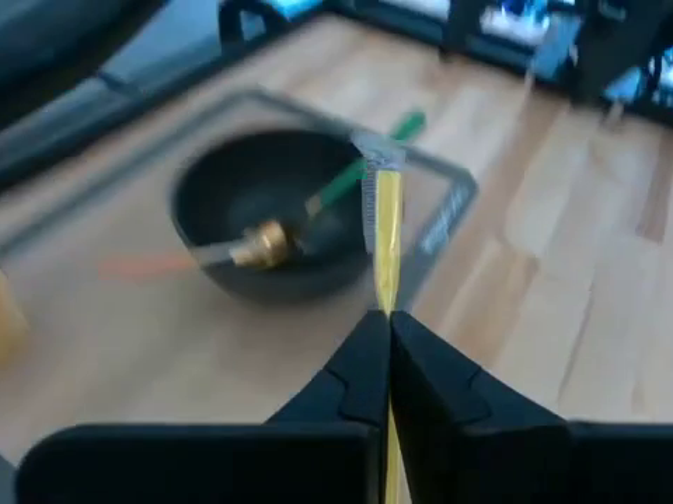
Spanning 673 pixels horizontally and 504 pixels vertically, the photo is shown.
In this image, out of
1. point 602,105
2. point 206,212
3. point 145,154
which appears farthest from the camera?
point 602,105

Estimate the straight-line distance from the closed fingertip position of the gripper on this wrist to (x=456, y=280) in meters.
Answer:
0.26

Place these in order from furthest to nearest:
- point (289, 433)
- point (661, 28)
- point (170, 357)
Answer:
point (661, 28) → point (170, 357) → point (289, 433)

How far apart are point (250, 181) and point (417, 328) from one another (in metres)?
0.28

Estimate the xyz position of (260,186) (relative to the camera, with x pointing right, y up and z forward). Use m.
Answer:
(-0.059, 0.051, 0.355)

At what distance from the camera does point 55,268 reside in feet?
1.11

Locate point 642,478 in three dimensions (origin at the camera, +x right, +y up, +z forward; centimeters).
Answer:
(2.5, -1.8, 3.5)

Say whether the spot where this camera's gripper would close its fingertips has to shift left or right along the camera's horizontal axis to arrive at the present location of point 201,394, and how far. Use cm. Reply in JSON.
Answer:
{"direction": "left", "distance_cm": 9.6}

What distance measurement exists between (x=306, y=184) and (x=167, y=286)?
130 millimetres

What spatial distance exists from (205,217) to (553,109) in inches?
17.08

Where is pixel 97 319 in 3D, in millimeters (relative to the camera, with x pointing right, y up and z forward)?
(-163, -46, 311)

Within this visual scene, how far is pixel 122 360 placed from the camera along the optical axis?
0.959 feet

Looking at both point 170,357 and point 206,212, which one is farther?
point 206,212

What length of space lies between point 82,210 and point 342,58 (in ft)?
1.22

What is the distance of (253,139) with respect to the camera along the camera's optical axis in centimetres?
34.1

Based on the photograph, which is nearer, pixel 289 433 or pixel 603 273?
pixel 289 433

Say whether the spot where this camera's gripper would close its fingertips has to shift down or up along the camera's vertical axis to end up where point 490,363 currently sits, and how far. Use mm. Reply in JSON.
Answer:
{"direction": "down", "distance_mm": 56}

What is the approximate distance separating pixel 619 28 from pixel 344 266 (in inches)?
18.11

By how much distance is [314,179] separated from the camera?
1.178 feet

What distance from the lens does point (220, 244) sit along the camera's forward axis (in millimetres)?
333

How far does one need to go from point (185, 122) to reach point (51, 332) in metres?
0.25

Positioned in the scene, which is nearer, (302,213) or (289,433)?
(289,433)

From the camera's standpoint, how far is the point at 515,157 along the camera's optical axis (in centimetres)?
46.4

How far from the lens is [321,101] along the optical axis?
0.51m

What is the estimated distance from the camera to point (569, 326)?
0.33m

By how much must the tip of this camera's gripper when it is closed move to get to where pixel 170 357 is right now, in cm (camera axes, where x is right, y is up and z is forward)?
(-12.1, -4.9, 18.7)

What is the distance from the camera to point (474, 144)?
0.47 meters
